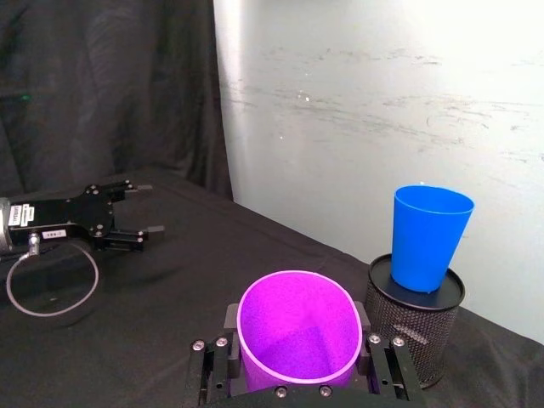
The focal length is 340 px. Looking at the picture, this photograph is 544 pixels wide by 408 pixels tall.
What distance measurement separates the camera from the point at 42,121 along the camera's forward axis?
0.706 m

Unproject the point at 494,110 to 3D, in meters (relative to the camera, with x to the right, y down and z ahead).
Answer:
(0.391, -0.165, 0.582)

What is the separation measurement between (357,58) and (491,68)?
0.861 ft

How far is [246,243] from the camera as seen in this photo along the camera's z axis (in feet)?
1.802

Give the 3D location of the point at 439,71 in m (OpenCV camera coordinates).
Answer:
(0.316, -0.250, 0.623)

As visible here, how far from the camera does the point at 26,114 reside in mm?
688

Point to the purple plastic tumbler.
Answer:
[297,341]

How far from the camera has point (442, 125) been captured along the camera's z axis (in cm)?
64.7

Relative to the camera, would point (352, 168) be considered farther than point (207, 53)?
No

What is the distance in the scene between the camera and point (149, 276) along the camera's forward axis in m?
0.463

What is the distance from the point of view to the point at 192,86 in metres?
0.877

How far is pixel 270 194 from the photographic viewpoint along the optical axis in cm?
105.2

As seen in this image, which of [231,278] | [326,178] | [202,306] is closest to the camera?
[202,306]

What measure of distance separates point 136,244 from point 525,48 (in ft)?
2.127

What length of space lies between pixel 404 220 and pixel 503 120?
0.447 metres

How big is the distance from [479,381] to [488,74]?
500mm

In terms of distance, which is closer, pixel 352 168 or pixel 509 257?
pixel 509 257

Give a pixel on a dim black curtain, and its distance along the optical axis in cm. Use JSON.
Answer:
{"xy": [103, 85], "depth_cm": 74.6}

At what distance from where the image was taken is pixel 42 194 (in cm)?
71.5
